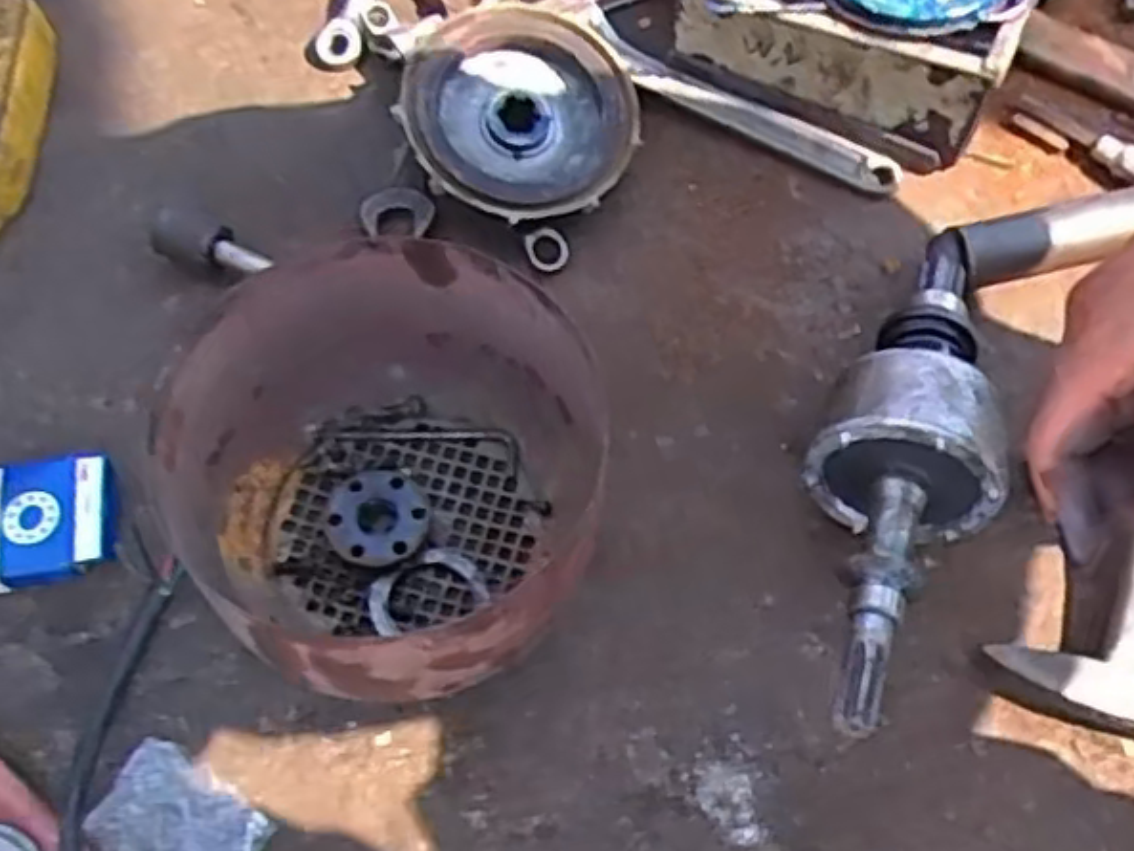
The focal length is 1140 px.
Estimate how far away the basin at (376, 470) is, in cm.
57.6
